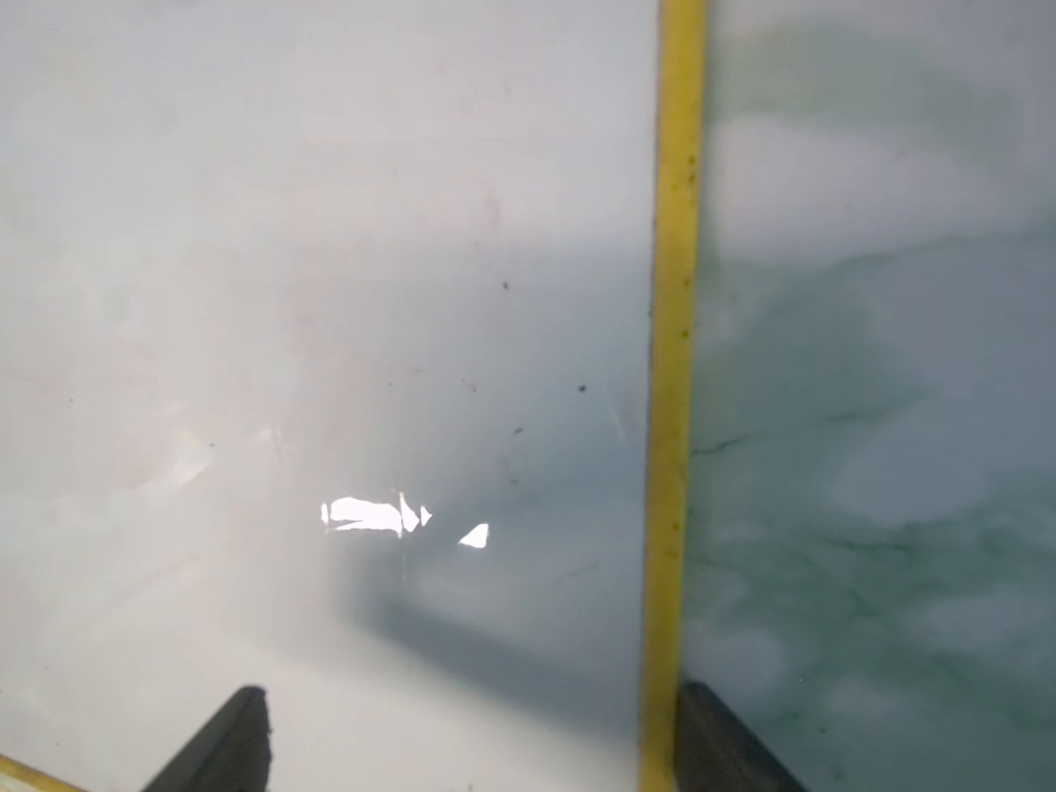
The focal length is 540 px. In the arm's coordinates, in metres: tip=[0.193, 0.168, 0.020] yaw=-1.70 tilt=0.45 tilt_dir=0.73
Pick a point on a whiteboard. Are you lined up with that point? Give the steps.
Whiteboard: at (191, 219)
Going straight down, the gripper lands at: (482, 661)
Gap right in the picture: about -0.065 m
Gap up in the picture: about 0.083 m
Picture right, in the arm's axes = (cos(yaw), sin(yaw)) = (cos(-1.70), sin(-1.70)) = (-0.129, -0.992)
Picture up, in the arm's axes = (-sin(yaw), cos(yaw)) = (0.992, -0.129)
Move = gap right * picture right + gap up * picture up = -0.065 * (-0.129, -0.992) + 0.083 * (0.992, -0.129) = (0.091, 0.054) m
Goal = tip + move = (0.193, 0.168) + (0.091, 0.054) = (0.284, 0.222) m
Distance to move = sqrt(0.091^2 + 0.054^2) = 0.106 m
Lined up (within 0.02 m)? 0.106 >= 0.02, so no
